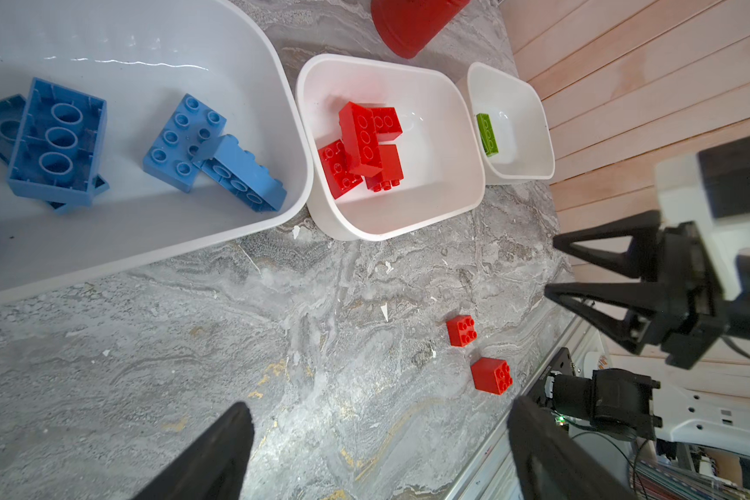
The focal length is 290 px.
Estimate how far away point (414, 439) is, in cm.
32.9
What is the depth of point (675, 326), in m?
0.197
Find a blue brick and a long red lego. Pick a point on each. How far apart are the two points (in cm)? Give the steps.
Blue brick: at (194, 123), depth ≈ 22.6 cm
Long red lego: at (341, 179), depth ≈ 29.6 cm
Offset across the image ≈ 10.8 cm
Depth offset = 29.6 - 22.6 = 7.0 cm
Total distance = sqrt(offset across the image^2 + depth offset^2) = sqrt(10.8^2 + 7.0^2) = 12.9 cm
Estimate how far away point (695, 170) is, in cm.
16.9
